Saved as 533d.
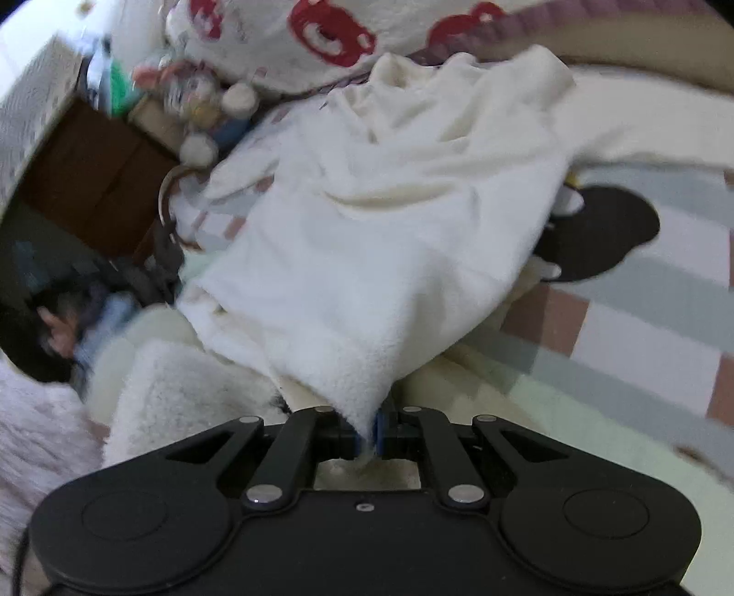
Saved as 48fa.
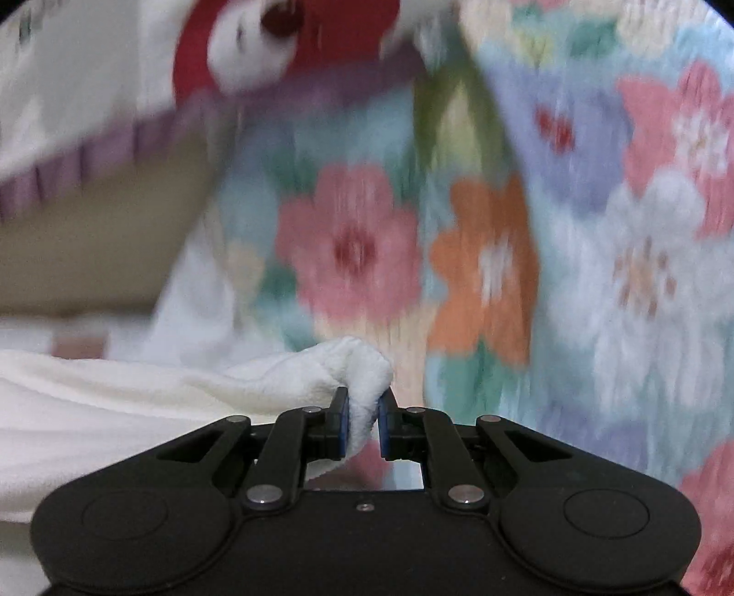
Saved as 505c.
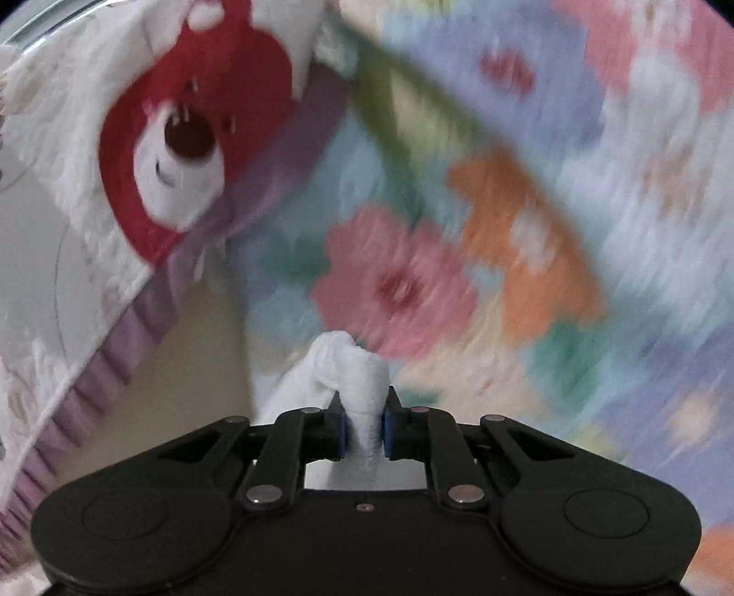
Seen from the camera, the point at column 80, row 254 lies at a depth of 22.0 cm.
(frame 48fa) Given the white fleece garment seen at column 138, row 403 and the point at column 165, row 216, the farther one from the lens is the point at column 165, row 216.
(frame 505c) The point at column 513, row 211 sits 28.4 cm from the camera.
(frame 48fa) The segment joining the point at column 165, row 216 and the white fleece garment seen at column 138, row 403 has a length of 19.2 cm.
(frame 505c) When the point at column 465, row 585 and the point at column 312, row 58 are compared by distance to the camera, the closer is the point at column 465, row 585.
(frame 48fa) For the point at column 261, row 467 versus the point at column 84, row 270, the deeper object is the point at column 84, row 270.
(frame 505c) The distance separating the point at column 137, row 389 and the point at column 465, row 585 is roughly 34.9 cm.
